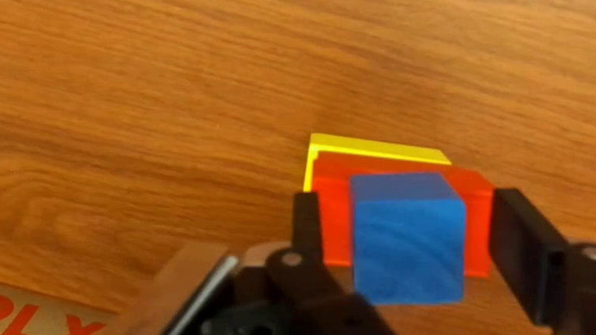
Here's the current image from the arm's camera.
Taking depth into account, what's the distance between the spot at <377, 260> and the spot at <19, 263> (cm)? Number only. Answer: 22.4
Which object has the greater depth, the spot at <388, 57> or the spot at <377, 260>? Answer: spot at <388, 57>
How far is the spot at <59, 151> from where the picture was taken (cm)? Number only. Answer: 28.7
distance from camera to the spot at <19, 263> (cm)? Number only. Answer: 30.4
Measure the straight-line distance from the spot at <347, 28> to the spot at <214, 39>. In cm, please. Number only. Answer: 6.2
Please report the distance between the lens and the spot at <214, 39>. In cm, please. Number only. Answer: 26.8
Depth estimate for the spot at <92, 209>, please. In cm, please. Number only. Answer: 29.4
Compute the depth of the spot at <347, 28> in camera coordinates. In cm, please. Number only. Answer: 26.3
